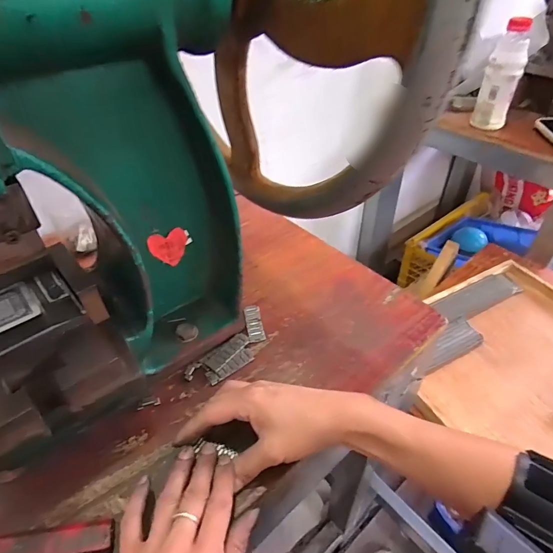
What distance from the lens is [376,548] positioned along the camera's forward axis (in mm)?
880

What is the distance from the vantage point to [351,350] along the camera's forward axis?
0.411 metres

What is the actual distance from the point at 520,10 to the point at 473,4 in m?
1.269

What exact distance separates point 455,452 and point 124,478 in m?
0.263

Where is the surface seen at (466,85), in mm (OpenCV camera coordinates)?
(467, -470, 945)

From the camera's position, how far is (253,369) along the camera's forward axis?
398 millimetres

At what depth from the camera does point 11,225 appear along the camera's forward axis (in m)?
0.251

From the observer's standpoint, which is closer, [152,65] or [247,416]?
[152,65]

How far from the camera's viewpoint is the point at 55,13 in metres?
0.213

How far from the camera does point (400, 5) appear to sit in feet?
0.685

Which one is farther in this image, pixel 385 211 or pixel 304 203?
pixel 385 211

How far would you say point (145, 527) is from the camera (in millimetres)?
269

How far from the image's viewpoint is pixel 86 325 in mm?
317

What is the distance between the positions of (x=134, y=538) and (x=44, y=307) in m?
0.186

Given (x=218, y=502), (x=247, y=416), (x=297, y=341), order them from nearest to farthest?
(x=218, y=502) → (x=247, y=416) → (x=297, y=341)

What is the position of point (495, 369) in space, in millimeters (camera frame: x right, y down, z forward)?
(363, 155, 638)

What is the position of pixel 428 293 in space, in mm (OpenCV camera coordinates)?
(324, 36, 820)

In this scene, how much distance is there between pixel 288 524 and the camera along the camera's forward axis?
0.768 m

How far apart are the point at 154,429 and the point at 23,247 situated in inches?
7.59

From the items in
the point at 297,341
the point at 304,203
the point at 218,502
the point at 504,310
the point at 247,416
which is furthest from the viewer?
the point at 504,310

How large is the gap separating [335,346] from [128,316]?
21.3 cm

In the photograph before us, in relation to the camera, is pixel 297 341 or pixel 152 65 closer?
pixel 152 65

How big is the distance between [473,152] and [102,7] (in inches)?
34.69
